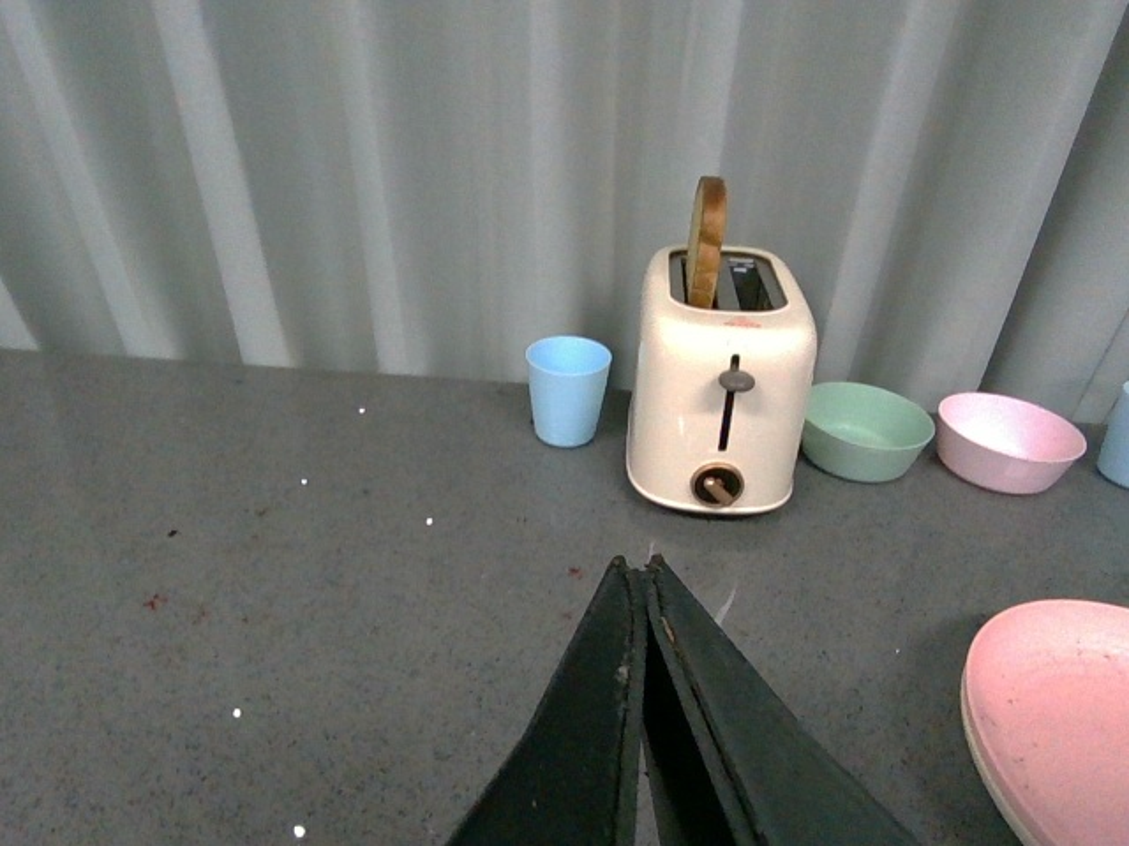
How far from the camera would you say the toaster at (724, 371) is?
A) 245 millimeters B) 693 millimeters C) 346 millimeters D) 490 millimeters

D

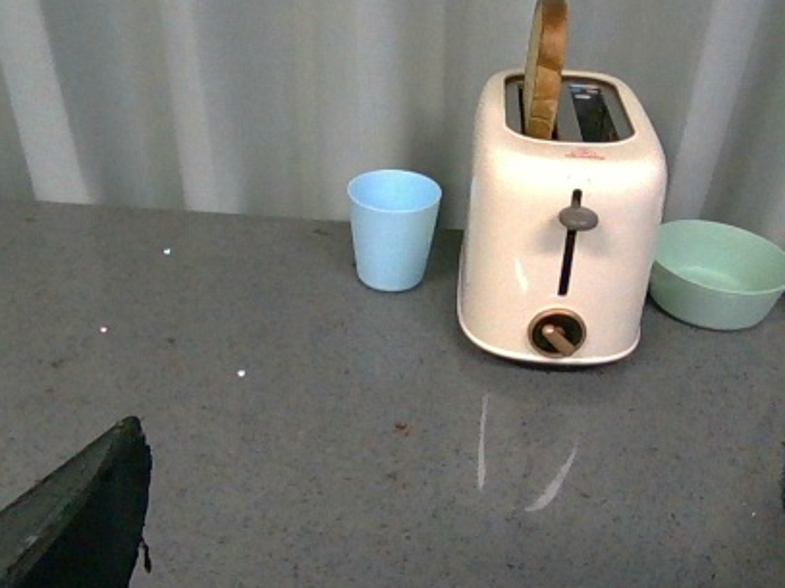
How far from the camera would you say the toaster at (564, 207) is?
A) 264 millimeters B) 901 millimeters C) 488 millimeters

C

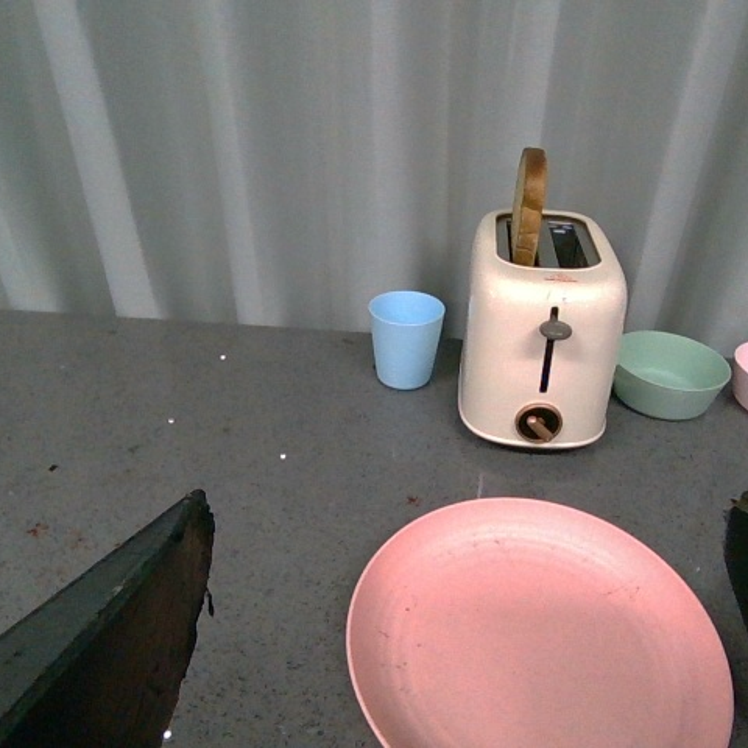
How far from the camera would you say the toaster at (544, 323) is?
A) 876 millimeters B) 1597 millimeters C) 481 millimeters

C

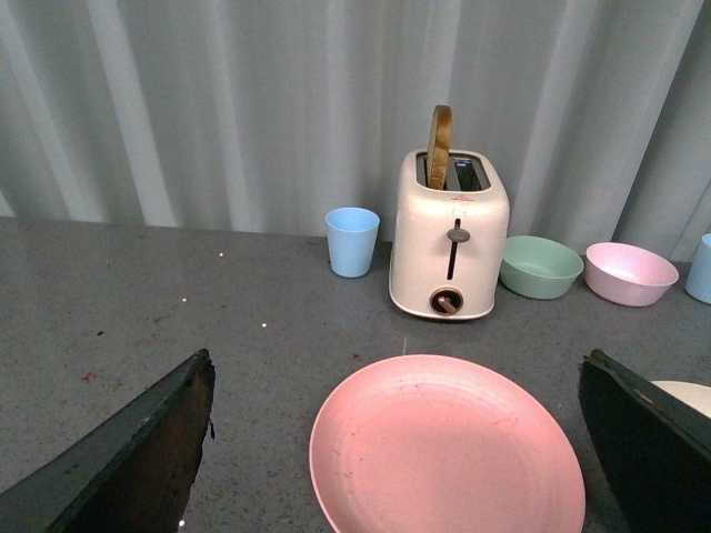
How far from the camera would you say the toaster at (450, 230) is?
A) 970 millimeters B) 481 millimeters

B

